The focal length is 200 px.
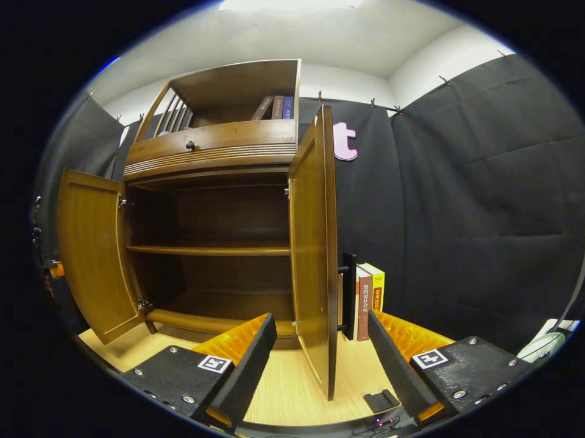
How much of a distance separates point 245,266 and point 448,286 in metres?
1.030

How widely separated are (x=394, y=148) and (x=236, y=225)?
1.144 meters

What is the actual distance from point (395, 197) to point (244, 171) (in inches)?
38.31

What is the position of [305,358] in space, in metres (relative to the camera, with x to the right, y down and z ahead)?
(0.020, 0.428, 0.400)

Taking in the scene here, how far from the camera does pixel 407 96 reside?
1.515 metres

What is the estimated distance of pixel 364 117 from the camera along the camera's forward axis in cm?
116.2

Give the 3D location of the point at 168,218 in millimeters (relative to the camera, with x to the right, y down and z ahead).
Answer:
(-579, -5, 776)

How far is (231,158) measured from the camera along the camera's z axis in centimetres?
48.6

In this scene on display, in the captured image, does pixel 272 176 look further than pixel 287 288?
No

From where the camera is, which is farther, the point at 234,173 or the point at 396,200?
the point at 396,200

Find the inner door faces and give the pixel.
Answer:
(91, 255)

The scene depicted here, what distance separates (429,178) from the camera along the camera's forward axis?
904 mm

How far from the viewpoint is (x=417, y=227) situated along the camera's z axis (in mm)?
993

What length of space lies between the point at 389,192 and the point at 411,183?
0.167 meters

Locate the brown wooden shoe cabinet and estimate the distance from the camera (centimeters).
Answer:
(212, 158), 48.6 centimeters

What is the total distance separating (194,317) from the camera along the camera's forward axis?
59.3cm

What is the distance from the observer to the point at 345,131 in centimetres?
113.2

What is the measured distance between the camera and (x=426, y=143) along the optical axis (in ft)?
2.968

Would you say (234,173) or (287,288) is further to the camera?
(287,288)
